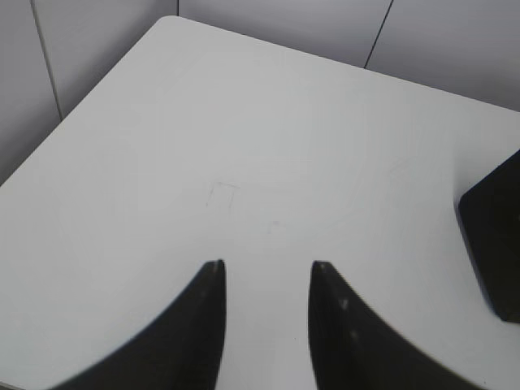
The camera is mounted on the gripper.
Range to the black bag at 495,244?
39.2 cm

lateral offset of the black bag at 495,244 from the gripper fingers?
right by 22.3 cm

